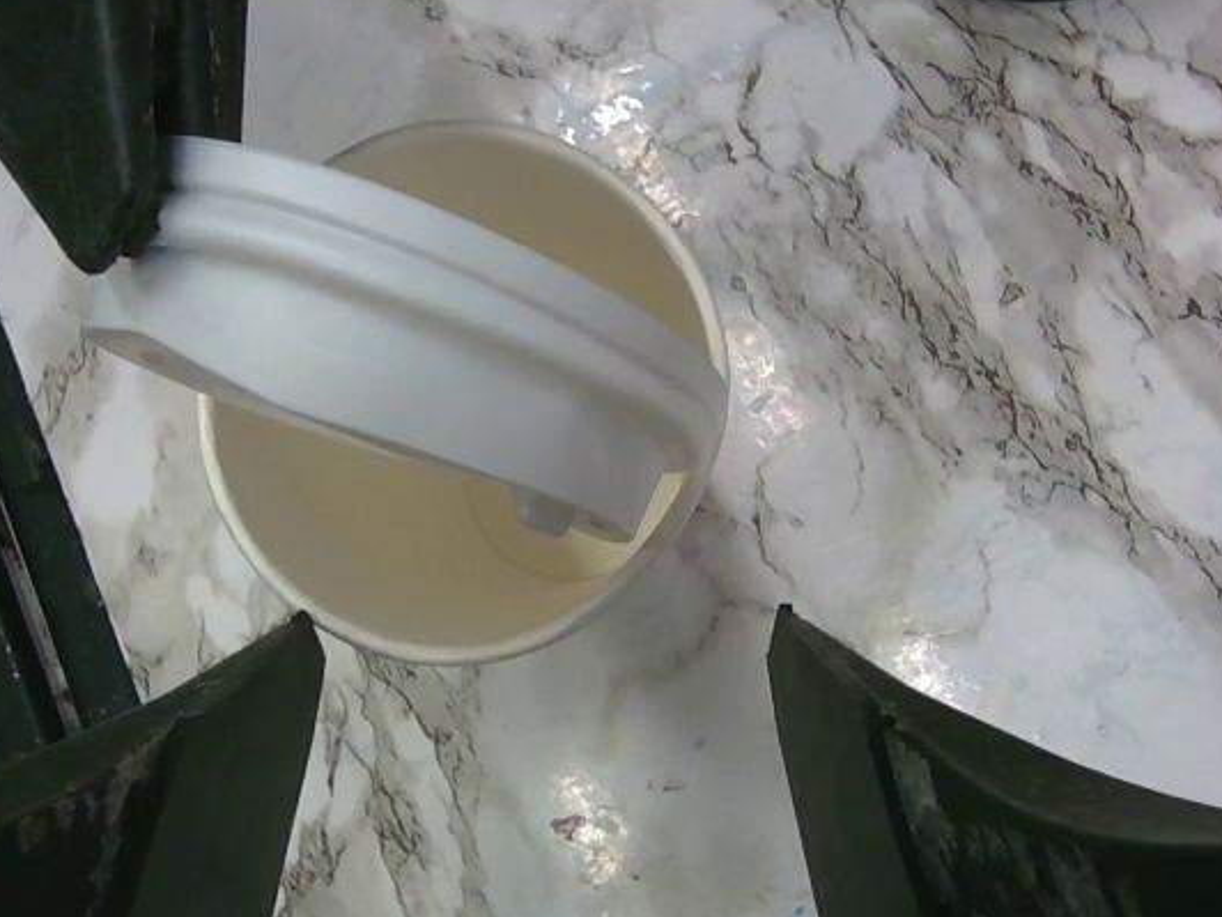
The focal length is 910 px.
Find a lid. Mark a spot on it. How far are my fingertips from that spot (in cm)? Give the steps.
Where the fingertips would meet: at (541, 646), depth ~ 14.9 cm
Lid: at (299, 290), depth ~ 8.6 cm
Forward = object depth - fingertip depth = 8.6 - 14.9 = -6.3 cm
Right of the fingertips ~ -2.1 cm
Down from the fingertips ~ -4.2 cm
Distance = sqrt(forward**2 + right**2 + down**2) = sqrt((-6.3)**2 + (-2.1)**2 + (-4.2)**2) = 7.9 cm
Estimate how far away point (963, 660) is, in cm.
22.9
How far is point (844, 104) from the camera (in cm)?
24.4
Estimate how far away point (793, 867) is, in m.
0.23
